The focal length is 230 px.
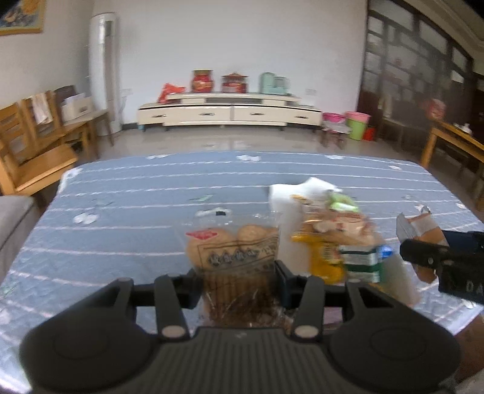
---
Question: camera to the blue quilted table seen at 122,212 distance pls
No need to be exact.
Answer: 0.4 meters

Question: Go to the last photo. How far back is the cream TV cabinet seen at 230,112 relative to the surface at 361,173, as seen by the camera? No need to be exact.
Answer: 1.8 meters

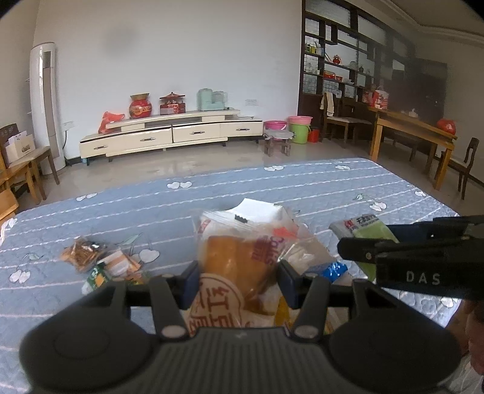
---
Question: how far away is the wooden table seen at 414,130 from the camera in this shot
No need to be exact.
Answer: 1.6 meters

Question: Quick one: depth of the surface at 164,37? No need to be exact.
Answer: 2.0 meters

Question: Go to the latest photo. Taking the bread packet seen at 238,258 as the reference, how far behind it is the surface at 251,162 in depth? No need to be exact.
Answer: 2.1 meters

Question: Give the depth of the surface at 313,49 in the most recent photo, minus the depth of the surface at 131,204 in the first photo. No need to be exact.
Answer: 2.2 meters

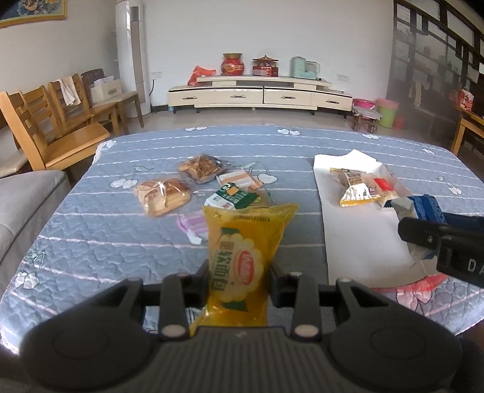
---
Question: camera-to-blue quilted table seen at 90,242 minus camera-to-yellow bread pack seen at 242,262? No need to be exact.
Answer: 0.2 meters

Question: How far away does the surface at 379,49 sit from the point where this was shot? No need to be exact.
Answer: 2.0 meters

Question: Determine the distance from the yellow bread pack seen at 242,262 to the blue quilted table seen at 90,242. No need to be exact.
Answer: 0.3 meters

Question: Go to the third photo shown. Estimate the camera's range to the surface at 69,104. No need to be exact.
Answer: 1.4 meters

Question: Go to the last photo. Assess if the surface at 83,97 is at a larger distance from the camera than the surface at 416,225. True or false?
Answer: true

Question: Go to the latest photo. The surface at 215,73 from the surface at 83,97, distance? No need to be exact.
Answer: 1.6 meters

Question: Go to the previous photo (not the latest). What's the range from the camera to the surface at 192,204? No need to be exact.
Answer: 0.5 meters

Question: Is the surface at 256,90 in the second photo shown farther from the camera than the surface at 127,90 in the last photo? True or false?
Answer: true

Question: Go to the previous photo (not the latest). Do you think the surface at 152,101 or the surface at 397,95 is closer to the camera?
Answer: the surface at 152,101

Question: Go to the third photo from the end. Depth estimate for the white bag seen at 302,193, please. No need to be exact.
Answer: 0.5 meters

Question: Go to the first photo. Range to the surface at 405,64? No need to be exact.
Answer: 2.3 meters

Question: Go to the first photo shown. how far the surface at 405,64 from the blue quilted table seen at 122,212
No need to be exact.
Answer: 4.3 meters

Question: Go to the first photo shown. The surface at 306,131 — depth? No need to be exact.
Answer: 2.8 meters

